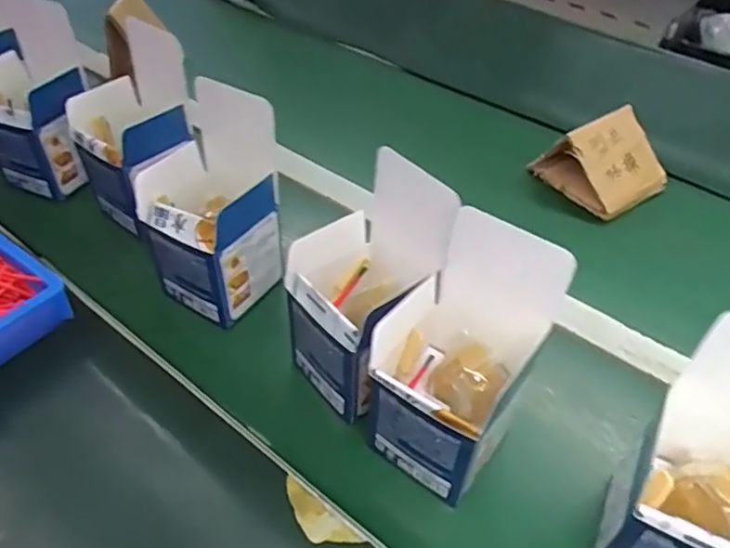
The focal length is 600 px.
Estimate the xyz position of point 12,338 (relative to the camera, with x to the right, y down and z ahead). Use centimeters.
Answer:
(-28.2, 5.2, 48.0)

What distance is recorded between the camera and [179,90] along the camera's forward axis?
725 mm

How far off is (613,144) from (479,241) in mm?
353

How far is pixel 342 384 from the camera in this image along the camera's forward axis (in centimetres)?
44.3

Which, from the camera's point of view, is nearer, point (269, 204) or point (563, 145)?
point (269, 204)

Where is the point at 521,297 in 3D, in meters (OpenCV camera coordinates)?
(0.100, 0.015, 0.382)

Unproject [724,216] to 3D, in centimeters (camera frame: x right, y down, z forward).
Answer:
(37.6, -6.0, 62.6)

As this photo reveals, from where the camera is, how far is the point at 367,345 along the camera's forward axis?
15.79 inches

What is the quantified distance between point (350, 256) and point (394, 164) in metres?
0.088

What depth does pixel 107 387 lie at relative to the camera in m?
0.489

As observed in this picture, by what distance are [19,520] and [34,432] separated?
66 mm

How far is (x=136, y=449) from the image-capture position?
0.473 metres

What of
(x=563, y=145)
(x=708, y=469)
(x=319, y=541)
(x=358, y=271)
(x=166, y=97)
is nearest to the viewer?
(x=708, y=469)

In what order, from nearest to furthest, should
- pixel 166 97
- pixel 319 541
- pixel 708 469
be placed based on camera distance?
pixel 708 469, pixel 319 541, pixel 166 97

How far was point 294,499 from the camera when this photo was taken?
0.419 m

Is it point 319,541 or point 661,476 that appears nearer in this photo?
point 661,476

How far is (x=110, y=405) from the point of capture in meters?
0.486

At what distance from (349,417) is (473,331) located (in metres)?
0.119

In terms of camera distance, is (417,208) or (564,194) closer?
(417,208)

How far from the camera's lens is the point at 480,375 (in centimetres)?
39.5

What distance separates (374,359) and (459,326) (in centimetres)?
7.7

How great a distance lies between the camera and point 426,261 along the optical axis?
43.0 centimetres

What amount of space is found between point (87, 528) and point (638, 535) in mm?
385
